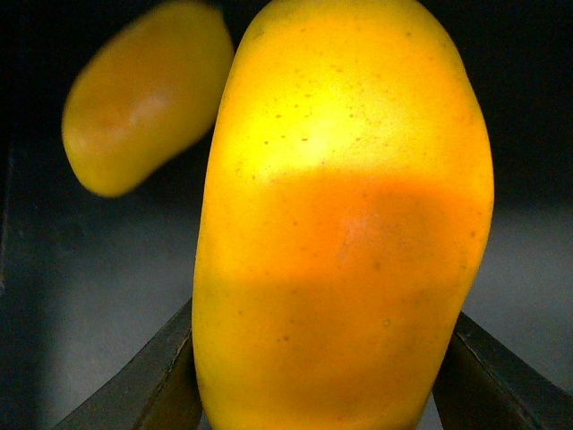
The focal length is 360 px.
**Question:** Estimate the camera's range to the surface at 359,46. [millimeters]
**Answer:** 62 mm

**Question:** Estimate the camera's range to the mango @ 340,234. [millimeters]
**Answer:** 60 mm

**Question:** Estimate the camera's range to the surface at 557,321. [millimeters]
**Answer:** 184 mm

